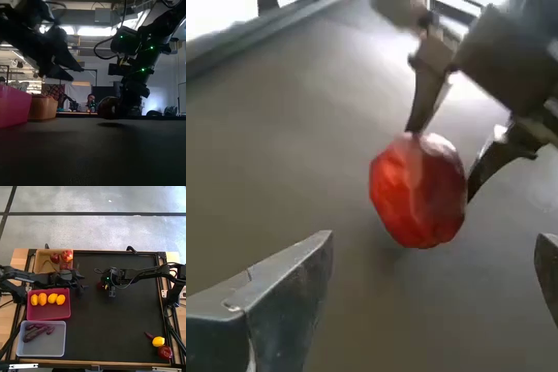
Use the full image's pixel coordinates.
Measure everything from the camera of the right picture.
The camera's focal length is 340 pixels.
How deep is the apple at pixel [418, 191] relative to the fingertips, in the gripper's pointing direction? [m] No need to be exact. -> 0.10
